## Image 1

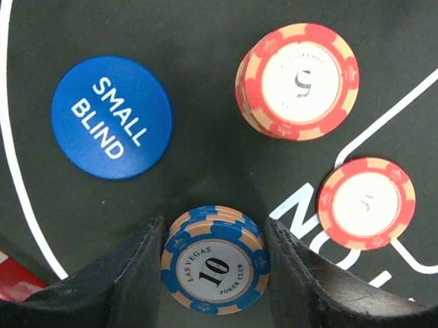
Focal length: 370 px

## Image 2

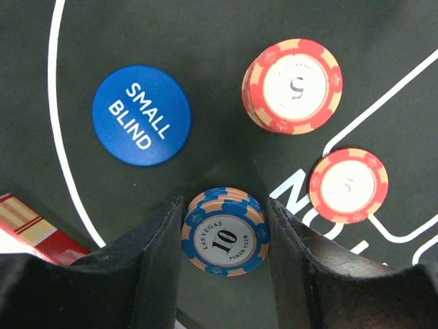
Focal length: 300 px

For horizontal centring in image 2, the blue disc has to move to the right.
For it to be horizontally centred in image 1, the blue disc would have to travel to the right.
